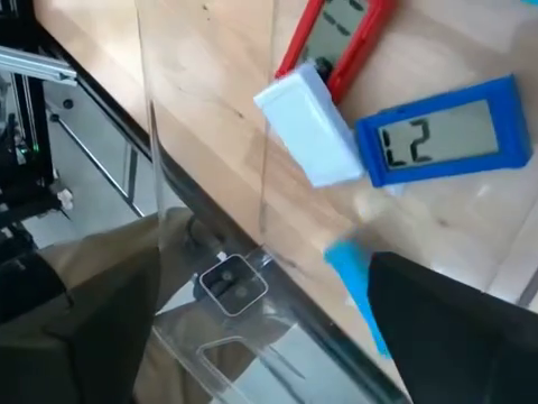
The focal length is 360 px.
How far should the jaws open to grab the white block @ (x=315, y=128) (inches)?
The white block @ (x=315, y=128) has a width of 1.3 in.
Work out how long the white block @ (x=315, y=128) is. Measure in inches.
The overall length of the white block @ (x=315, y=128) works out to 2.3 in.
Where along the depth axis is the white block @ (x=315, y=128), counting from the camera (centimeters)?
Seen from the camera, the white block @ (x=315, y=128) lies at a depth of 17.8 cm.
